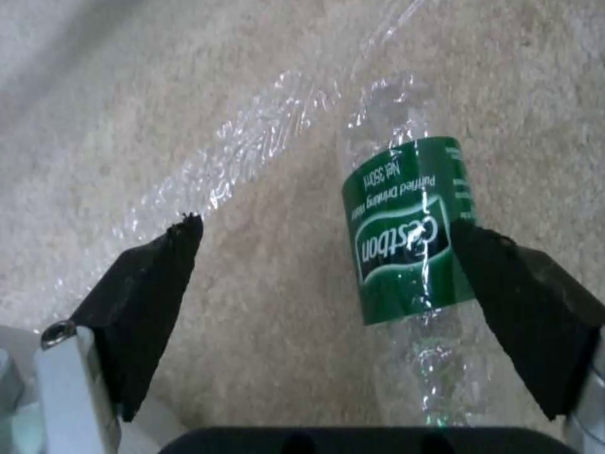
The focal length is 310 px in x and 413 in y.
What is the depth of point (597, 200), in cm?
15.7
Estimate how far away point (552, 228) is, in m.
0.160
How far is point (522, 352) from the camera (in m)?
0.086
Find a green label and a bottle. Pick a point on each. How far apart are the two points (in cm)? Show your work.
Green label: pixel (404, 196), depth ≈ 12.5 cm
Bottle: pixel (408, 262), depth ≈ 12.0 cm
Gap across the image ≈ 2.0 cm
Depth gap = 12.5 − 12.0 = 0.5 cm
Total distance = √(gap across the image² + depth gap²) = √(2.0² + 0.5²) = 2.1 cm
